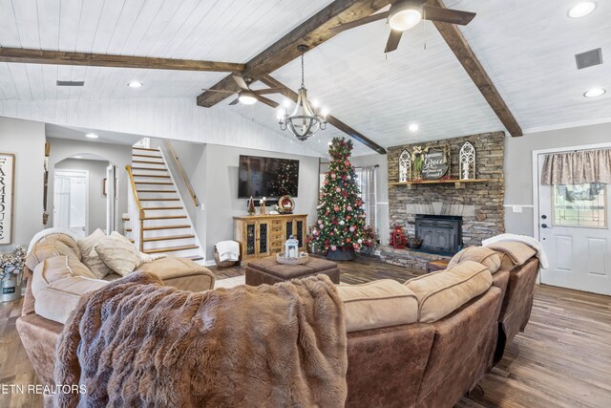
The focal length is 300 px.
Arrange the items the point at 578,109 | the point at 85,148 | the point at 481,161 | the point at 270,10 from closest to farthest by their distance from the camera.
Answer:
the point at 270,10 < the point at 578,109 < the point at 481,161 < the point at 85,148

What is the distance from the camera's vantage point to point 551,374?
7.40ft

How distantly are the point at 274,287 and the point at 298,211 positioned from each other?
20.2ft

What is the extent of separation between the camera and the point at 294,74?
4379mm

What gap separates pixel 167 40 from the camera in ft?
9.62

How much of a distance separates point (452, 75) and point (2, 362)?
17.7 feet

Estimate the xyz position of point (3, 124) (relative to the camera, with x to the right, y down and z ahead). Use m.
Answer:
(-3.84, -1.01, 3.75)

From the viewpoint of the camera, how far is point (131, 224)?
5.99 metres

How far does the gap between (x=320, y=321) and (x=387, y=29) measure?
3345 millimetres

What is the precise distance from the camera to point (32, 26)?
2.23 metres

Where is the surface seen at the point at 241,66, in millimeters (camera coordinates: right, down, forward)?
(-894, -1907, 4094)

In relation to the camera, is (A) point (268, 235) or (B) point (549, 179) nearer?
(B) point (549, 179)

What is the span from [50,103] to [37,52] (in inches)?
73.4

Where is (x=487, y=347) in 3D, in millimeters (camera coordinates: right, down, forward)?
(1175, 925, 1906)

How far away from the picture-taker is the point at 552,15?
274 cm

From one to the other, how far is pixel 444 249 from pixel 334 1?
4.55m

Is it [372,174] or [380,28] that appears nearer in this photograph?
[380,28]

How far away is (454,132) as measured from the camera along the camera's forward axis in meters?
5.26

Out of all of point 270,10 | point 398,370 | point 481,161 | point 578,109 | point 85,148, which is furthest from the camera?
point 85,148

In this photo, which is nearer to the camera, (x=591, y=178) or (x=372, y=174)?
(x=591, y=178)

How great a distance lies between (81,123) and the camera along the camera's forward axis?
4.33 metres

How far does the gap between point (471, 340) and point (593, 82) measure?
3.93m

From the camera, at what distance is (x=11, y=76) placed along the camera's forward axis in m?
3.07
